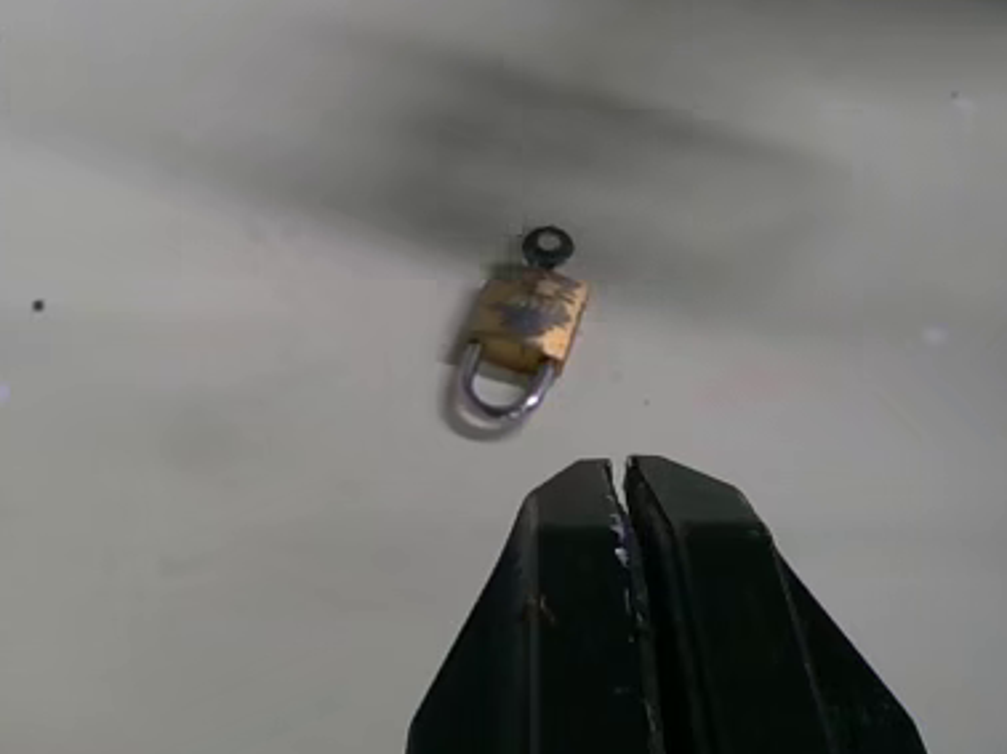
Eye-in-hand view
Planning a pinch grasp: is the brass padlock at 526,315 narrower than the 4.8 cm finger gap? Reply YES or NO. YES
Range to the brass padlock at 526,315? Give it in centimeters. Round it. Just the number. 23
